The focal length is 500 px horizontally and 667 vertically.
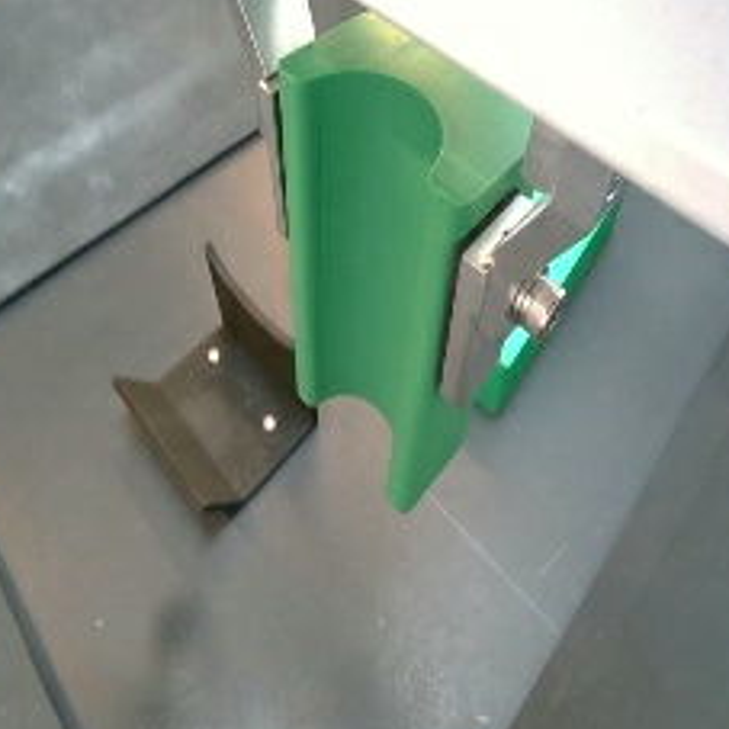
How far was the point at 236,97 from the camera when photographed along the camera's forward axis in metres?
0.59

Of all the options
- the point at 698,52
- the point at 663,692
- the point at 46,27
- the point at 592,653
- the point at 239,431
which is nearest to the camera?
the point at 698,52

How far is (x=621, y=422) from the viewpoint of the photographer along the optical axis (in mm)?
405

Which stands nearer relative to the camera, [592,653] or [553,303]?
[553,303]

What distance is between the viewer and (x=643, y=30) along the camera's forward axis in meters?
0.06

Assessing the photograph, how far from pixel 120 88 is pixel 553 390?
491mm

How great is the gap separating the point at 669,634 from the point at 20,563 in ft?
1.39

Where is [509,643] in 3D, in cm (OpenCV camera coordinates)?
(9.4, 13.7, 32.3)

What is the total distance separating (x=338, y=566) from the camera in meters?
0.35

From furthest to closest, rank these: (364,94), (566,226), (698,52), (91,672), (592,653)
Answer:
(91,672) > (592,653) > (364,94) > (566,226) > (698,52)

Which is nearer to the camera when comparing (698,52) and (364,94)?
(698,52)

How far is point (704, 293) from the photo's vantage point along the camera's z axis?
47.2 cm

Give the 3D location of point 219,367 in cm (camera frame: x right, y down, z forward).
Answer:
(-12.3, 0.2, 42.5)

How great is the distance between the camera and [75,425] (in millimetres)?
407

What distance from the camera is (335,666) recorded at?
317mm

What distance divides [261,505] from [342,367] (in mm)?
213

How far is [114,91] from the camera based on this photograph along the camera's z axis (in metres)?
0.53

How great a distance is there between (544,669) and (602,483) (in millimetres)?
124

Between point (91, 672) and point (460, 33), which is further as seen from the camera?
point (91, 672)

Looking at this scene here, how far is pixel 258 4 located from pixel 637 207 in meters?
0.51

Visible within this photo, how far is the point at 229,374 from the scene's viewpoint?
0.42m

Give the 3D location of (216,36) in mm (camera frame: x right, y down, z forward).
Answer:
(-171, -285, 582)

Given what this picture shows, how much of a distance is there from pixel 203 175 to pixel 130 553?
1.112ft
